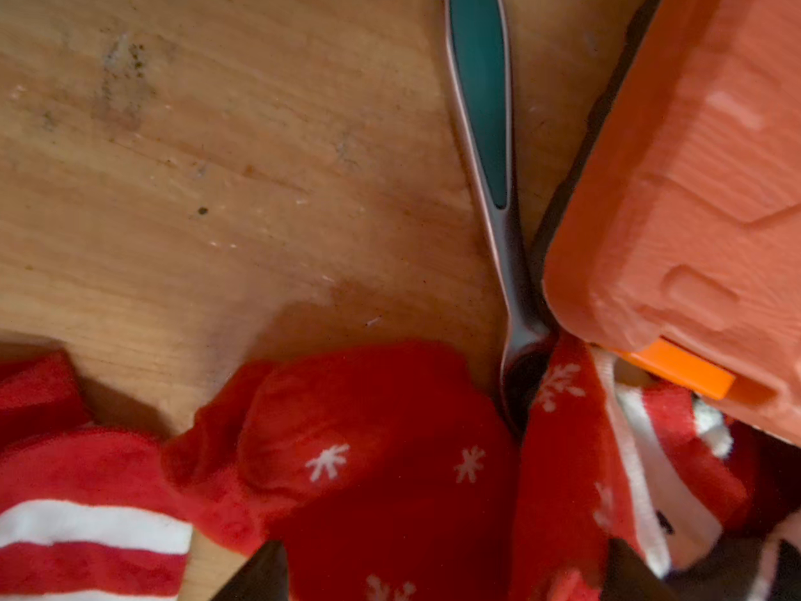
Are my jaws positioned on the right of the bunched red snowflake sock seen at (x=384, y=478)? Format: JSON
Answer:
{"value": true}
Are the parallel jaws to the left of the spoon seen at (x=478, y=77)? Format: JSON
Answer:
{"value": true}
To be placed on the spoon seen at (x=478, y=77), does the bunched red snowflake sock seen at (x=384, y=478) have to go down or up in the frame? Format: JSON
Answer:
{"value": "up"}
